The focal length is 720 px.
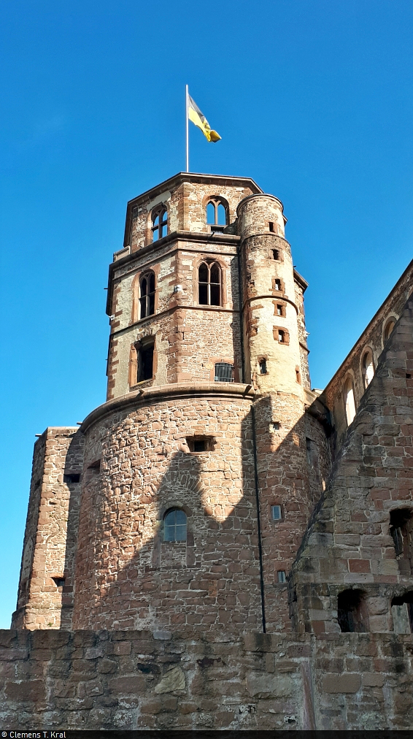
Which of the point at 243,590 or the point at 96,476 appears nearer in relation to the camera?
the point at 243,590

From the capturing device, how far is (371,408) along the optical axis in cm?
1086

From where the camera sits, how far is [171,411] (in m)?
20.5

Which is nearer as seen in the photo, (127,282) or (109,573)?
(109,573)

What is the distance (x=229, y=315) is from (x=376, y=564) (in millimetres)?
14913

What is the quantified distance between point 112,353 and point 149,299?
2.31 meters

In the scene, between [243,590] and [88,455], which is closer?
[243,590]

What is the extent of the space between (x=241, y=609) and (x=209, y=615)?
825mm

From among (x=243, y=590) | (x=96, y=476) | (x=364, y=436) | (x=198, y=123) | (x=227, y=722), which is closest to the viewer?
(x=227, y=722)

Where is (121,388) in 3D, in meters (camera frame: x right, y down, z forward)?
(-2.83, 0.64, 23.94)

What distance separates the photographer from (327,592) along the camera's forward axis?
943 cm

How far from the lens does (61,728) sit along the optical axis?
761cm

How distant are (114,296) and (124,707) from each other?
20.0 meters

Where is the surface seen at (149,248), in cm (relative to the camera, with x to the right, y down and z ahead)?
(-207, -436, 2595)

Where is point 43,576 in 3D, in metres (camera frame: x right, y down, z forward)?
(-4.93, 6.25, 21.73)

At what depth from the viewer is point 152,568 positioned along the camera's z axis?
59.9ft

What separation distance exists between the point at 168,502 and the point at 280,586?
359 centimetres

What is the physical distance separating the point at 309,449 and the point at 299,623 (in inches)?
482

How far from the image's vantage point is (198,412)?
2038 cm

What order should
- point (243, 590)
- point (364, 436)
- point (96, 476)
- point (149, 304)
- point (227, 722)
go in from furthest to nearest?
point (149, 304) > point (96, 476) > point (243, 590) > point (364, 436) > point (227, 722)

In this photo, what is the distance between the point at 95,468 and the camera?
859 inches

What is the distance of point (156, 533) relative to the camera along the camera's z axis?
1870 cm

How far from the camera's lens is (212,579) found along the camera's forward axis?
17891 mm
